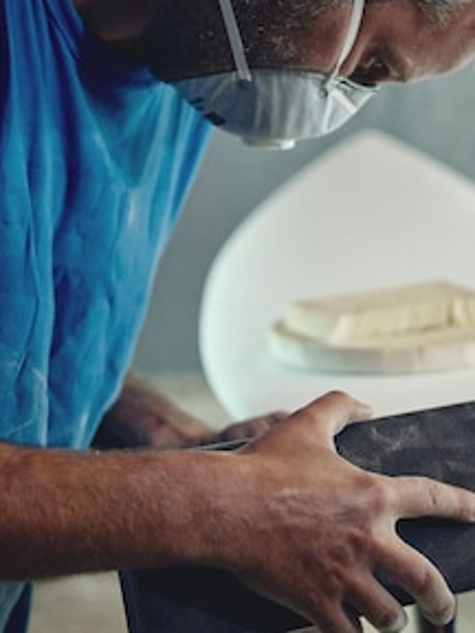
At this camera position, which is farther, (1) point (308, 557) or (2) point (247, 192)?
(2) point (247, 192)

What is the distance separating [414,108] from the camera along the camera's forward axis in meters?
3.99

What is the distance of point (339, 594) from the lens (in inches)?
38.2

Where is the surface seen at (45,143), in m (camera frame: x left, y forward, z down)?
(0.16, 1.14, -0.14)

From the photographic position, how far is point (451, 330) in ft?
5.78

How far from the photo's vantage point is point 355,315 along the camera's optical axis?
71.9 inches

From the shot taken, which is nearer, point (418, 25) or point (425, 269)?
point (418, 25)

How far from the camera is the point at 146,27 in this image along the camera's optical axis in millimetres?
1210

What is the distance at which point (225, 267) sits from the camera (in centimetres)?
237

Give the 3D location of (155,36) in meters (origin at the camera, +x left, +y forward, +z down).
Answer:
(0.07, 1.22, -0.25)

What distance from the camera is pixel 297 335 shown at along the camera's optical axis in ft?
6.10

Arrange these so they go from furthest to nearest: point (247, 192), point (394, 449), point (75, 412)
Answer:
point (247, 192)
point (75, 412)
point (394, 449)

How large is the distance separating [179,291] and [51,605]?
999 millimetres

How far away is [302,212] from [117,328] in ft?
4.08

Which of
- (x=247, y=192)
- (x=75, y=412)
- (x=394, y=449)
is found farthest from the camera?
(x=247, y=192)

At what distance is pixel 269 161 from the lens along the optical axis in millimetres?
4024

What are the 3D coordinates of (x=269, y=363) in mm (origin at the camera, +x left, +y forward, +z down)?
(-43, 1853, 63)

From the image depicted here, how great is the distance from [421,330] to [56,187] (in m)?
0.74

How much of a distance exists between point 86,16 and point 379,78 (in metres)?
0.32

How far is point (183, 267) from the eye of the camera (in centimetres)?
410

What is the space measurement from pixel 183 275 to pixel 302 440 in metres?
3.12

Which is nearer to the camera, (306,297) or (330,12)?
(330,12)

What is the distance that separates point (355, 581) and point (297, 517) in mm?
62
